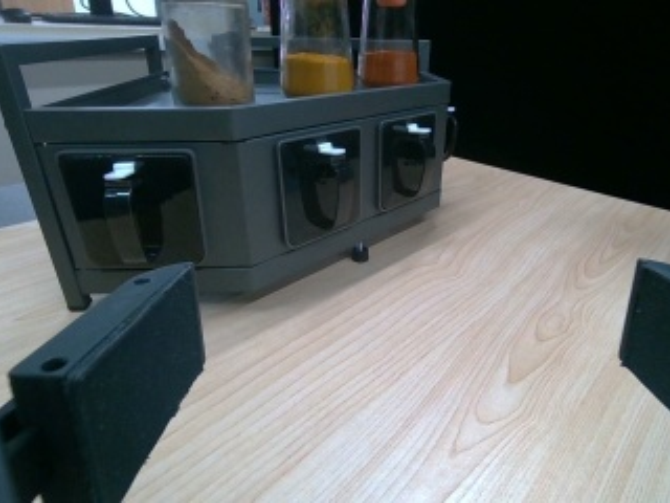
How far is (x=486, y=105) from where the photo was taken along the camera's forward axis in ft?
3.445

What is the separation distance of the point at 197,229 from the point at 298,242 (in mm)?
74

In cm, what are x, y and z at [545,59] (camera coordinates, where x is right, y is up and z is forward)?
(43.6, 39.7, 91.4)

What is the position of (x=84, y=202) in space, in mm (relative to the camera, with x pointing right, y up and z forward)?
(-155, 31, 292)

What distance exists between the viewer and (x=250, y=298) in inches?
14.01

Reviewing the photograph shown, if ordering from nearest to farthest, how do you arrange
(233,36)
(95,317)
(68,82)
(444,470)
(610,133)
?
(95,317) → (444,470) → (233,36) → (610,133) → (68,82)

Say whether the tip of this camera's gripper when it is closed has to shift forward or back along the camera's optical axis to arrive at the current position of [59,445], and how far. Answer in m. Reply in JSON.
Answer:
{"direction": "back", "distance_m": 0.052}

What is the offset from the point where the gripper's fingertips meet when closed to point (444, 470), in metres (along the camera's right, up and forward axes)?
(0.037, -0.098, 0.104)

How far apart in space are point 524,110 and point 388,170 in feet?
2.383

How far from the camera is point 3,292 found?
0.371 meters

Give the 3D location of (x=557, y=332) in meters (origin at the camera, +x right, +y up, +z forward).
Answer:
(0.160, -0.058, 0.317)

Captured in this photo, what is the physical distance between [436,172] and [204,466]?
338 millimetres

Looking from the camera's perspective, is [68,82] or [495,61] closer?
[495,61]

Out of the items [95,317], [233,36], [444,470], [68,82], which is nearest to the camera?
[95,317]

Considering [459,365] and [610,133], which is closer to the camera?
[459,365]

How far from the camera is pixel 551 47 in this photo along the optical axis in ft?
2.946

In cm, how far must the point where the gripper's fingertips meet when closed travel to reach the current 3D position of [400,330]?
21.4

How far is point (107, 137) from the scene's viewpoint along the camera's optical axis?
27.8 centimetres

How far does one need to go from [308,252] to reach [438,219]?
21.0 centimetres

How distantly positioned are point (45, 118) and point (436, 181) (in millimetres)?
328

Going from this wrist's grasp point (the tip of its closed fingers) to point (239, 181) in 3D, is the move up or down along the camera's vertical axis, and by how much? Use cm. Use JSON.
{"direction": "up", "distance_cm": 5.2}

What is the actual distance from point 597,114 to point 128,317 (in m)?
0.990

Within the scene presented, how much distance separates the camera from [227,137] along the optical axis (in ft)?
0.912

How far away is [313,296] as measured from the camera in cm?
35.9

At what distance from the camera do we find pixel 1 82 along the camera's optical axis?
26.1 centimetres

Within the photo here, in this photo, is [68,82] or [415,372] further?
[68,82]

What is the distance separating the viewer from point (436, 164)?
447mm
